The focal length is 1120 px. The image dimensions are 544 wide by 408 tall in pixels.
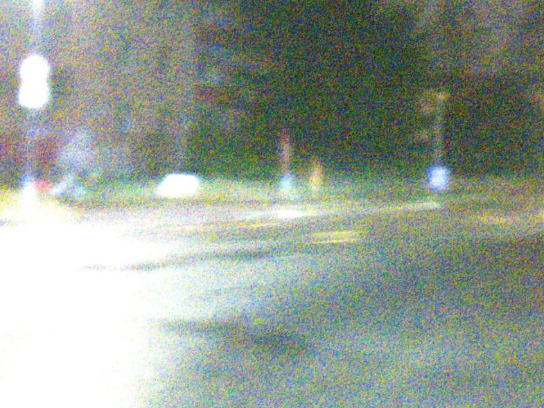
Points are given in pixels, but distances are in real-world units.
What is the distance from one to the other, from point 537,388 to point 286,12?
4700 centimetres

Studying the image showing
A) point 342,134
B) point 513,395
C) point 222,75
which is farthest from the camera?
point 222,75

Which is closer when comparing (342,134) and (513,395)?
(513,395)

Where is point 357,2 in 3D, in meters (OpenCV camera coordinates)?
(3.92, -8.75, 50.70)

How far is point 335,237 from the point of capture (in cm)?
2161

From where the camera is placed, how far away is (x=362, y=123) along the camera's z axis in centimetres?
5093

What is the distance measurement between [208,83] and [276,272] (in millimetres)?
40253

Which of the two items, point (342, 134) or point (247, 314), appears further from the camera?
point (342, 134)

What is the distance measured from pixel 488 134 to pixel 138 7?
3471 centimetres

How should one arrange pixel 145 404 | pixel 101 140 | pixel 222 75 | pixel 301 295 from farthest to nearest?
1. pixel 222 75
2. pixel 101 140
3. pixel 301 295
4. pixel 145 404

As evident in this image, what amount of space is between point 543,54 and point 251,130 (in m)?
22.0

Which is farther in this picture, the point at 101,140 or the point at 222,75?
the point at 222,75

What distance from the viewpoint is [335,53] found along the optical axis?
5313 cm

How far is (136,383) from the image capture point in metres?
7.28

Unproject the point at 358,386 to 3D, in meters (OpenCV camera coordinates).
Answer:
(0.57, 1.13, 7.37)

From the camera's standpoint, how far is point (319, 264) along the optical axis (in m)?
15.7

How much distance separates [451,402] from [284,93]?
46.6 metres

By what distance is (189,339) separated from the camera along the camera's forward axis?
30.3 feet

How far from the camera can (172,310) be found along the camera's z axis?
10996mm

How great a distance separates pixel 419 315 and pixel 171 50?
42.7m

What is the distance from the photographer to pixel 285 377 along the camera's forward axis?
25.2 feet

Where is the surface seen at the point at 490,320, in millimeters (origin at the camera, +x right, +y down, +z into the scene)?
(2081, 1057, 10718)

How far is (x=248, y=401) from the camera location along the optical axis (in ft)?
22.7
